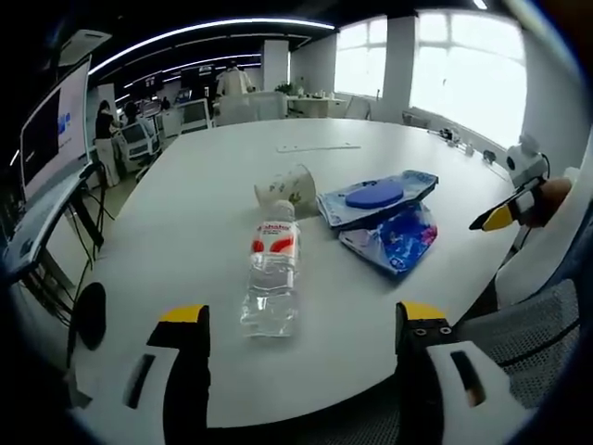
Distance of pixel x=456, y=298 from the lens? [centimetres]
18.8 centimetres
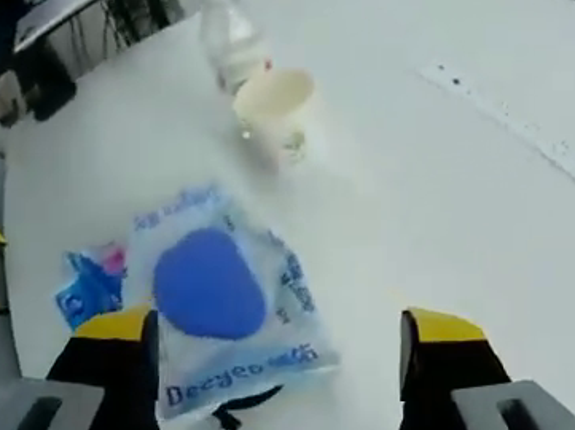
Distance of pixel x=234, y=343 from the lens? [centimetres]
19.9 centimetres
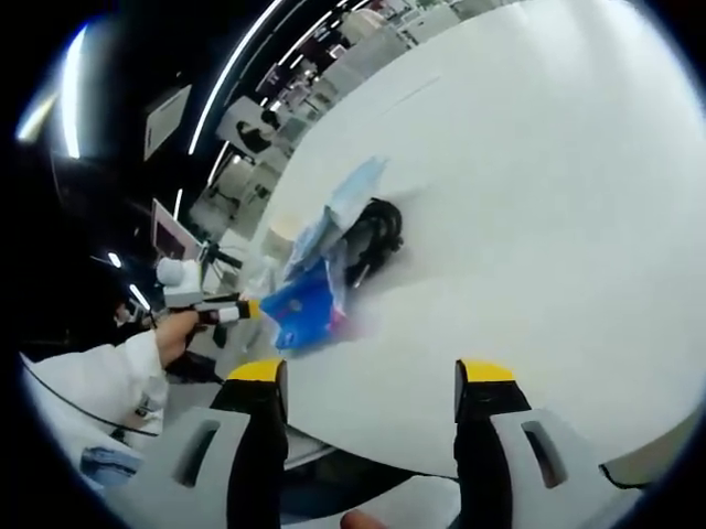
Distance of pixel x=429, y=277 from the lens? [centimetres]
18.5 centimetres
